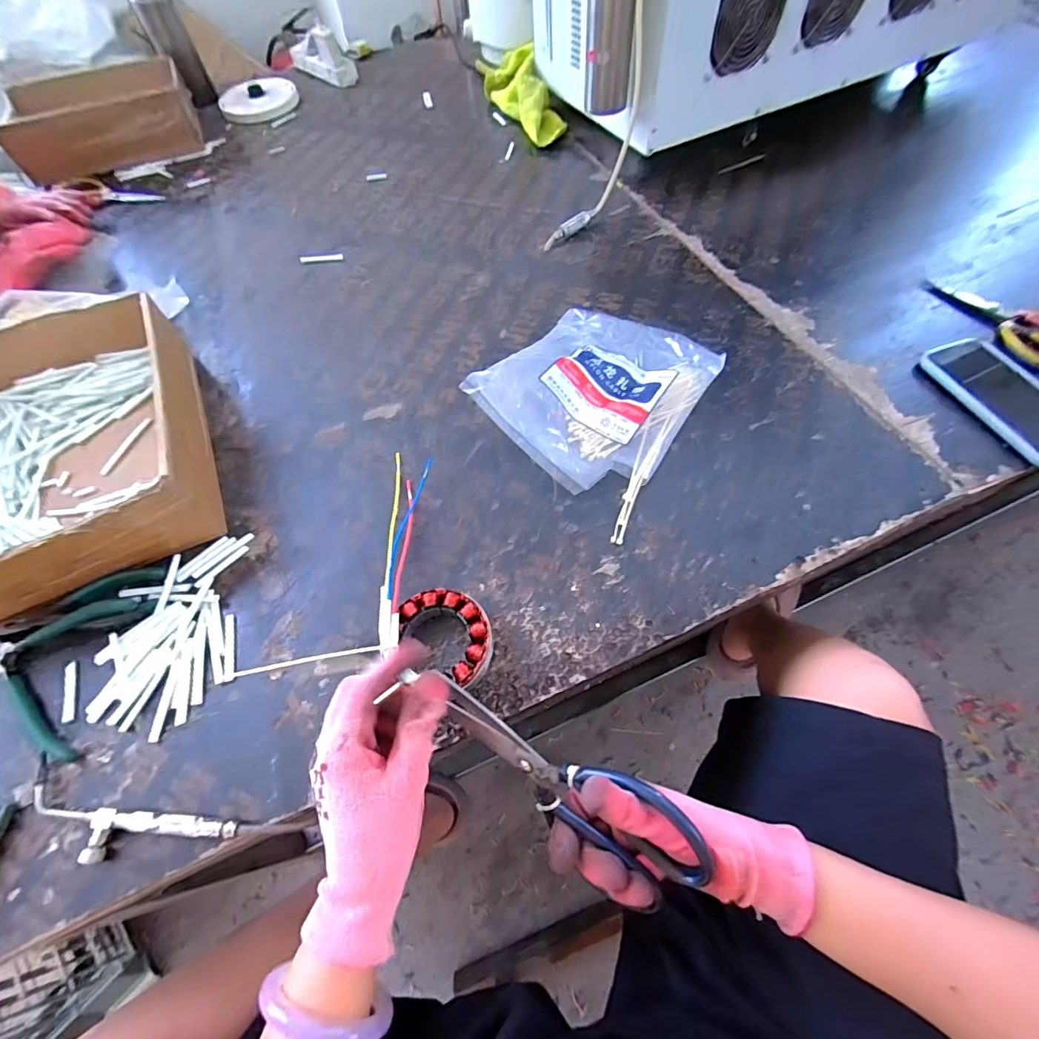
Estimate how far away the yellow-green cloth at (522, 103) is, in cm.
87.7
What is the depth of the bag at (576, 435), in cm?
50.2
